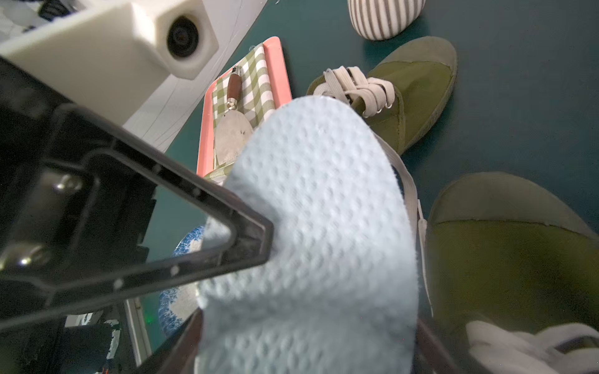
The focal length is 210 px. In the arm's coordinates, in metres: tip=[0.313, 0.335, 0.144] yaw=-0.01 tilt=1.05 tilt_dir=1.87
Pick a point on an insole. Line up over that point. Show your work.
Insole: pixel (318, 194)
Going straight down, the gripper lands at: (373, 308)
Offset right in the image ≈ 0.019 m (measured parallel to the ground, though from here the point appears left of the landing spot)
Offset up in the image ≈ 0.033 m
Image right, in the arm's axes = (cos(yaw), sin(yaw)) = (cos(-0.01), sin(-0.01)) = (1.000, -0.010)
Image up, in the arm's axes = (-sin(yaw), cos(yaw)) = (0.010, 1.000)
Move = offset right × image right + offset up × image up = 0.019 × (1.000, -0.010) + 0.033 × (0.010, 1.000) = (0.019, 0.033) m
Target = tip + move = (0.313, 0.335) + (0.019, 0.033) = (0.332, 0.368) m
Length of the move = √(0.019² + 0.033²) = 0.038 m
Lined up before the move (within 0.02 m)? 0.038 ≥ 0.02, so no
